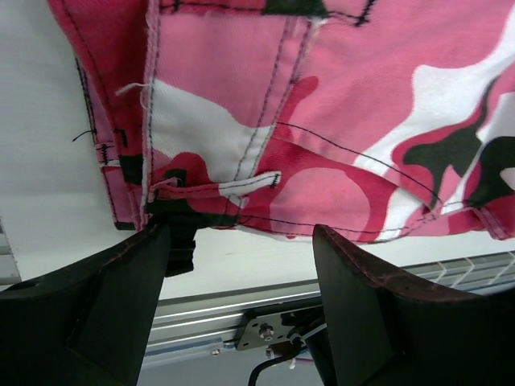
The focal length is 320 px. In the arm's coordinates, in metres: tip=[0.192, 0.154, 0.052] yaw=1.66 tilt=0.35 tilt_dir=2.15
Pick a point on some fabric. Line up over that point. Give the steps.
Fabric: pixel (279, 117)
Spot straight below the gripper: (234, 217)
Offset right in the picture: about 0.019 m
Offset up in the picture: about 0.054 m
Picture right, in the arm's axes = (cos(yaw), sin(yaw)) = (cos(1.66), sin(1.66)) = (-0.089, 0.996)
Picture up, in the arm's axes = (-sin(yaw), cos(yaw)) = (-0.996, -0.089)
Move = offset right * picture right + offset up * picture up = 0.019 * (-0.089, 0.996) + 0.054 * (-0.996, -0.089) = (-0.055, 0.014) m
Target = tip + move = (0.192, 0.154) + (-0.055, 0.014) = (0.137, 0.168) m
Length of the move = sqrt((-0.055)^2 + 0.014^2) = 0.057 m
Lined up already (within 0.02 m)? 0.057 >= 0.02, so no
